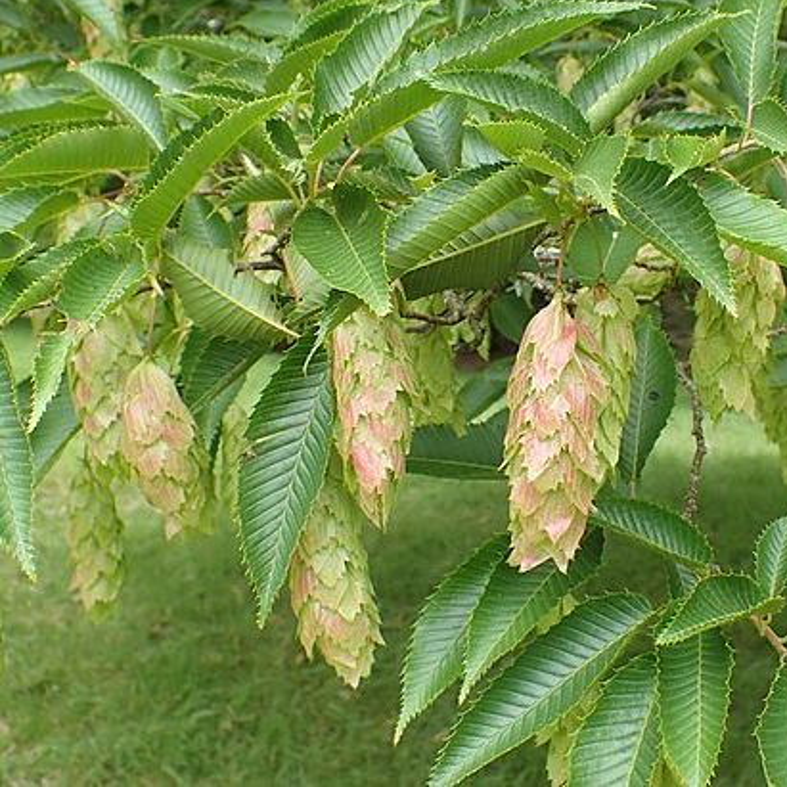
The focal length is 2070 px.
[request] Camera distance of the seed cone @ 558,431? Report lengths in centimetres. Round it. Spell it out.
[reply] Fifty-four centimetres
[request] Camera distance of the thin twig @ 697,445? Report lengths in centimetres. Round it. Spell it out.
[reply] Seventy-one centimetres
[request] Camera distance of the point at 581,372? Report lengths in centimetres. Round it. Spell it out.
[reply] Fifty-five centimetres
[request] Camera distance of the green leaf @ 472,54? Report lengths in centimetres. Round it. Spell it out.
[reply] Fifty-nine centimetres
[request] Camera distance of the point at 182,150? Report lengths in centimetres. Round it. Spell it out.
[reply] Fifty-eight centimetres
